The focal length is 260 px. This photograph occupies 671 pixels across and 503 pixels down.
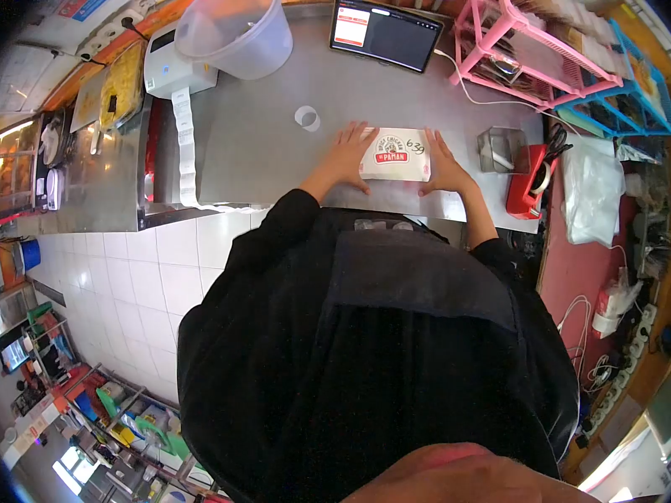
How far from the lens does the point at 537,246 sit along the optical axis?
0.717 metres

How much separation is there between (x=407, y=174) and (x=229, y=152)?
45.3 centimetres

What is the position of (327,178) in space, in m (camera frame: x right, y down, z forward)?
(-0.015, -0.139, 0.476)

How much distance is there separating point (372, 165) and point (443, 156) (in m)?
0.154

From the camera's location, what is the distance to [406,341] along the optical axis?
304 millimetres

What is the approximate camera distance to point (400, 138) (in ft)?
1.669

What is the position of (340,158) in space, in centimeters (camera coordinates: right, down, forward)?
(0.9, -18.5, 48.9)

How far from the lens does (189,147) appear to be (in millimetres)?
578

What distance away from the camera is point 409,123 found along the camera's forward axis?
21.67 inches

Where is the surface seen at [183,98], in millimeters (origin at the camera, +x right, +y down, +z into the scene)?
(-401, -402, 501)

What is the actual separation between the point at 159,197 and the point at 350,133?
601 mm

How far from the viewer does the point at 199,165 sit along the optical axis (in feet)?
2.049

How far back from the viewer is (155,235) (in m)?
1.483

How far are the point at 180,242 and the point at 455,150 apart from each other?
1.630 meters

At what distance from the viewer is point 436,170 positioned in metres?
0.493

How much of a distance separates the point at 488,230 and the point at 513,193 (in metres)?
0.250

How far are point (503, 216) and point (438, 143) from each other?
270 millimetres

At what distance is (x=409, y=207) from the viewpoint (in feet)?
2.020
